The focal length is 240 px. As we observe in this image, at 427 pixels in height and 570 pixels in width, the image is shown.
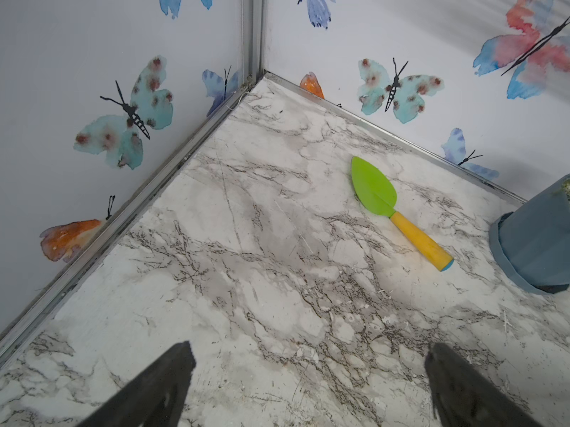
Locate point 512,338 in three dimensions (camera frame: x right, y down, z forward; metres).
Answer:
(0.320, 0.165, 0.307)

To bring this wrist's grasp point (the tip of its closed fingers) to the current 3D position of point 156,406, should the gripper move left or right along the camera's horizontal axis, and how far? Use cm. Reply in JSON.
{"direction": "left", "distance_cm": 4.8}

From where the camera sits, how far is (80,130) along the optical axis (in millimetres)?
283

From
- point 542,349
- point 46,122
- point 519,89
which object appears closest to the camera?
point 46,122

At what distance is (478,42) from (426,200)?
232 millimetres

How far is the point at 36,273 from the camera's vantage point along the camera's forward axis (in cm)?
29.9

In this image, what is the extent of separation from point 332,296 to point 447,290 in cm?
17.6

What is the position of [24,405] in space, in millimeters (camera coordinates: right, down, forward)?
(-231, 160, 232)

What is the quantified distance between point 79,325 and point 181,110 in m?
0.304

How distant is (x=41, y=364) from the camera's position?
0.246 metres

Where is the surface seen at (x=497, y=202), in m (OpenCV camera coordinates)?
(0.406, -0.020, 0.424)

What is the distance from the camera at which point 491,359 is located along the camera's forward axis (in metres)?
0.291

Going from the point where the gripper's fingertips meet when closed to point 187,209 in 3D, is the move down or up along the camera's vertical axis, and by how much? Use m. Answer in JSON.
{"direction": "up", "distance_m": 0.057}

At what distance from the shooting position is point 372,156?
1.414ft

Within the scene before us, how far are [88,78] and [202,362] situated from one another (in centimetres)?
30.1

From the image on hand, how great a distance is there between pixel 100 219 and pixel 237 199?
185mm

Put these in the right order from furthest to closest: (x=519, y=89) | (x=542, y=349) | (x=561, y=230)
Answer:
(x=519, y=89), (x=542, y=349), (x=561, y=230)

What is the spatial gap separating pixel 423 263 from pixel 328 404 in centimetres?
22.4

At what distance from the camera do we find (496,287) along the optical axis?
0.341 meters

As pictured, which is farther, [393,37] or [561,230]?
[393,37]

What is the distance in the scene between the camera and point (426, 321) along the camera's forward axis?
0.305 meters

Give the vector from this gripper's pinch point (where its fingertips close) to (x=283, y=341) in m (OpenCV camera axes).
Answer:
(-0.009, 0.087, 0.182)

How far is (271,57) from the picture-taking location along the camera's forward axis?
493mm

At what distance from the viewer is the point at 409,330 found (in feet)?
0.975

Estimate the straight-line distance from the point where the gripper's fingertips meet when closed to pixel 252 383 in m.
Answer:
0.203

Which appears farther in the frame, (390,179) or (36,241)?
(390,179)

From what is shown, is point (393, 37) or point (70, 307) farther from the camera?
point (393, 37)
